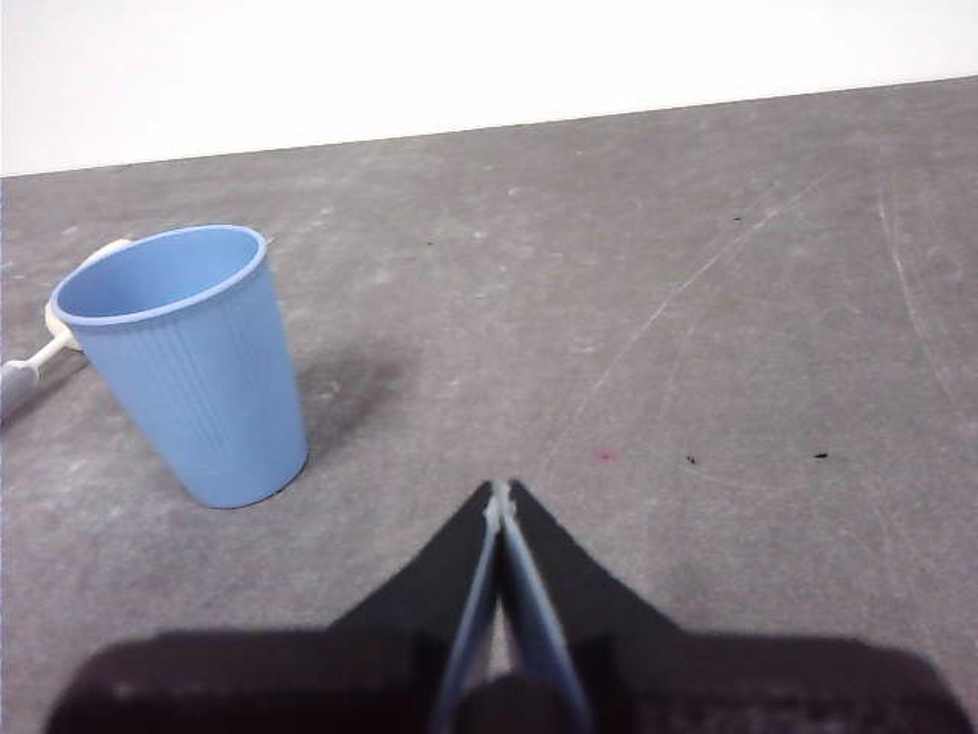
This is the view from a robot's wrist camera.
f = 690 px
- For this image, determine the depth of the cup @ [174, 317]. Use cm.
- 25.0 cm.
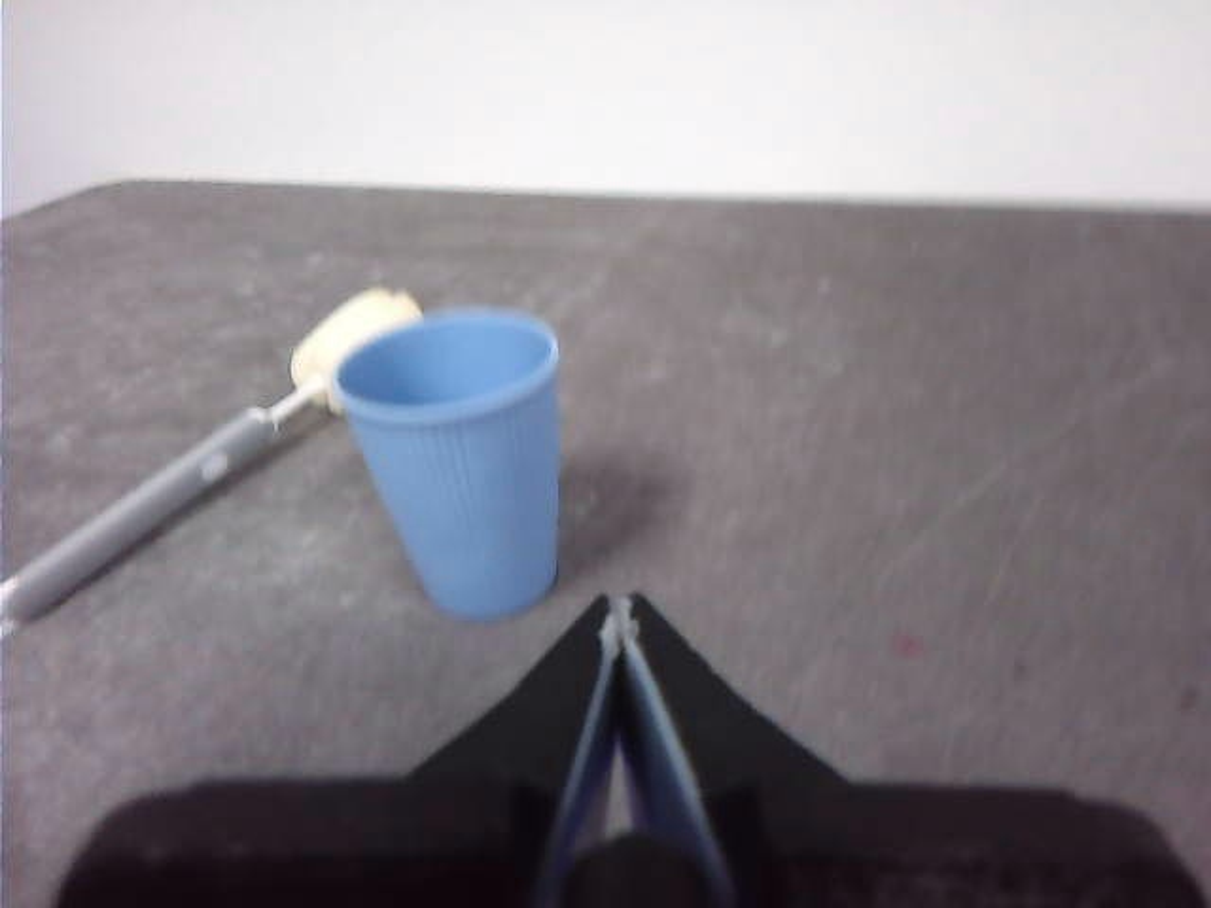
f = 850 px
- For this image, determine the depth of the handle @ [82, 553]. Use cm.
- 38.2 cm.
